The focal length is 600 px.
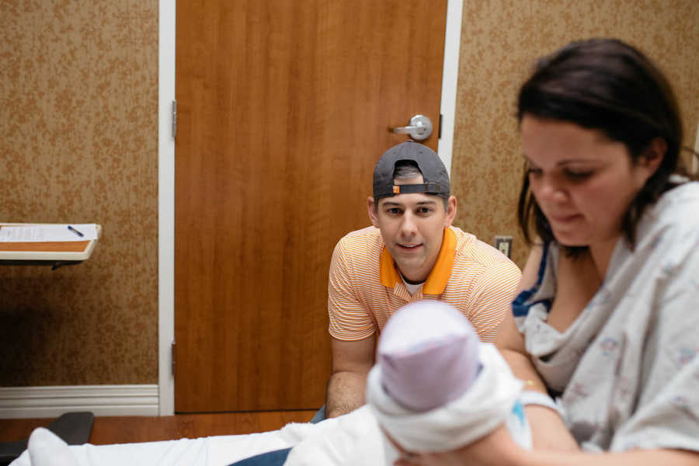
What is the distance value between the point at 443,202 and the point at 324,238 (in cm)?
86

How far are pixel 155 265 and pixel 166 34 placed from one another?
86cm

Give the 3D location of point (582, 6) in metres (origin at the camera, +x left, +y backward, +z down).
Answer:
(-0.95, -2.45, -0.92)

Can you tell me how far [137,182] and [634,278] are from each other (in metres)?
1.91

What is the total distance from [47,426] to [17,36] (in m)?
1.40

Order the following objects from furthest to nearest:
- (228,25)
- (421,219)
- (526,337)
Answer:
(228,25)
(421,219)
(526,337)

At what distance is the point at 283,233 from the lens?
2363 millimetres

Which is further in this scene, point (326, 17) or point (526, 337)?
point (326, 17)

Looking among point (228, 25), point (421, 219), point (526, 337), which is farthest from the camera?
point (228, 25)

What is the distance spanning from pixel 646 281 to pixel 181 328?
1.95 metres

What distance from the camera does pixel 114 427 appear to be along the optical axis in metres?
2.27

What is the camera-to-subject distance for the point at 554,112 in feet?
2.33

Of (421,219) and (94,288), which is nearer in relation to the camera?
(421,219)

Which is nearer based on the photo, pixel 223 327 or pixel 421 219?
pixel 421 219

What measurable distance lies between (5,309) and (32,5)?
1109mm

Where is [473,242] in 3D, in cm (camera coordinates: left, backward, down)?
(-36, -173, 3)

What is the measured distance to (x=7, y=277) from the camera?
7.32 feet

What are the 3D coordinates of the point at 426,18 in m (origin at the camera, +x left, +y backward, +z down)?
(-0.30, -2.33, -0.83)

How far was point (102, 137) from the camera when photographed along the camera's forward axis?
221 cm

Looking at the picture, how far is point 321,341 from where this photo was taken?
2445 mm

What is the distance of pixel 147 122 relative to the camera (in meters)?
2.22

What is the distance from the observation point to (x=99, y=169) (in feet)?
7.32

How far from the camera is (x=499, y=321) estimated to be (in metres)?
1.53
